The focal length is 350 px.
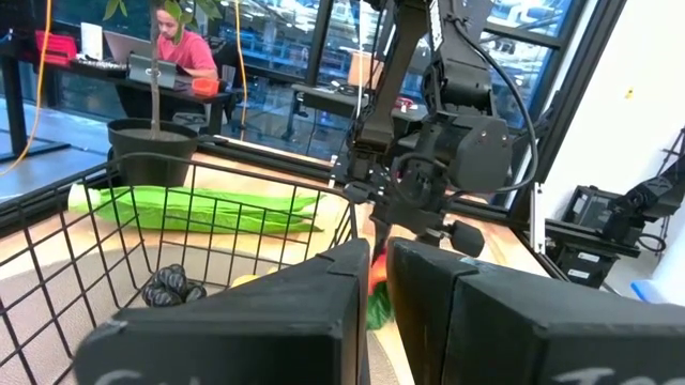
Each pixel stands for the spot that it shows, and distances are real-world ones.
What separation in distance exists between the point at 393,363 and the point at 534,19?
4.078 metres

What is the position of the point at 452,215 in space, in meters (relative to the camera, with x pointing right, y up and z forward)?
(0.253, -0.046, 0.821)

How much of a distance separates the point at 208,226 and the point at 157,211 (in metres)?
0.066

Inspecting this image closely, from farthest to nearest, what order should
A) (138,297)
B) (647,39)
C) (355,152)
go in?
1. (647,39)
2. (355,152)
3. (138,297)

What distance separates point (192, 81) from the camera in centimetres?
209.9

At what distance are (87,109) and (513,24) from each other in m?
4.256

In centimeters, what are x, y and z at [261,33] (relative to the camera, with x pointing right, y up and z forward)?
(-76.5, 148.1, 314.4)

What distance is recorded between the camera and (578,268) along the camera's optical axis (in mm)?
840

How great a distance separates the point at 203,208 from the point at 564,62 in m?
4.164

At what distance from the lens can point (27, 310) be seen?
1.003 ft

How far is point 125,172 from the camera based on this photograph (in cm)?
50.7

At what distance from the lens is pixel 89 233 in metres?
0.428

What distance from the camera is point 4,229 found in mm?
403

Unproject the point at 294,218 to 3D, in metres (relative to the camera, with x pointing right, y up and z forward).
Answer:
(-0.078, -0.035, 0.533)

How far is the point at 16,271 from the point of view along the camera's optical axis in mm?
353

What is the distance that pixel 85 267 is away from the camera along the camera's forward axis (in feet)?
1.202

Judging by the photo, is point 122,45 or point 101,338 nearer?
point 101,338

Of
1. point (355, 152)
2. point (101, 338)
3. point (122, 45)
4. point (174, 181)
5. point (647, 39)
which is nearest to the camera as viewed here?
point (101, 338)

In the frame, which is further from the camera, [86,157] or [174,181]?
[86,157]

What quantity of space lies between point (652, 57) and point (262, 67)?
3.583 m

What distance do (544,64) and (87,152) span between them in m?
4.334

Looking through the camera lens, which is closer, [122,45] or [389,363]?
[389,363]

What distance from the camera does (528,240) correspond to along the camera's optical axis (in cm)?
78.3
